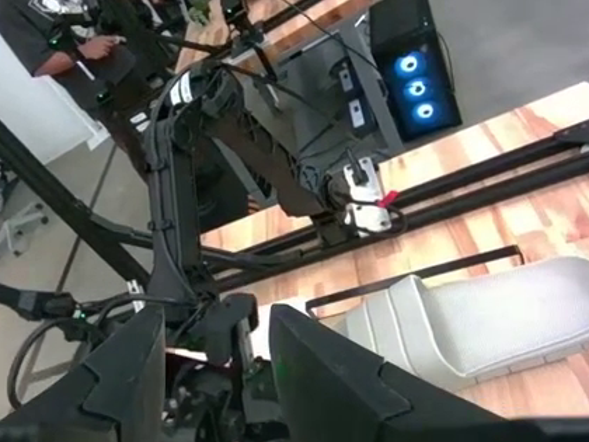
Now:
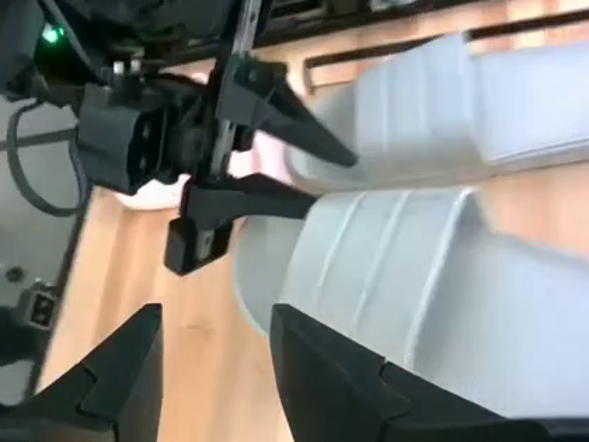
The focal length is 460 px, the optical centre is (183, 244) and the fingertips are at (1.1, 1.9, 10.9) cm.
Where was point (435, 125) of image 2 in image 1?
[413, 355]
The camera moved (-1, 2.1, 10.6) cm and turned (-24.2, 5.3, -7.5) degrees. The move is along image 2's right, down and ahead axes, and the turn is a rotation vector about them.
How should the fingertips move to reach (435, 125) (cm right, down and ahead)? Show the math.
Match in image 1: (413, 355)
Lens distortion: small
With the camera's turn undone = (413, 355) rotated by (24.2, -5.3, 7.5) degrees = (354, 182)
Parallax in x = 354 − 435 = -81 px
Pixels from centre = 354 − 183 = 171 px
Depth = (focal length × move right − pixels from centre × move ahead) / parallax = (460 × (-1) − 171 × 10.6) / (-81) = (-460 − 1812.6) / (-81) = -2272.6 / (-81) = 28.1 cm
Right of the camera ≈ 15.6 cm
Down from the camera ≈ -7.3 cm
From the fingertips = (right, down, depth) − fingertips = (15.6, -7.3, 28.1) − (1.1, 1.9, 10.9) = (14.5, -9.2, 17.2) cm
Between the fingers? no
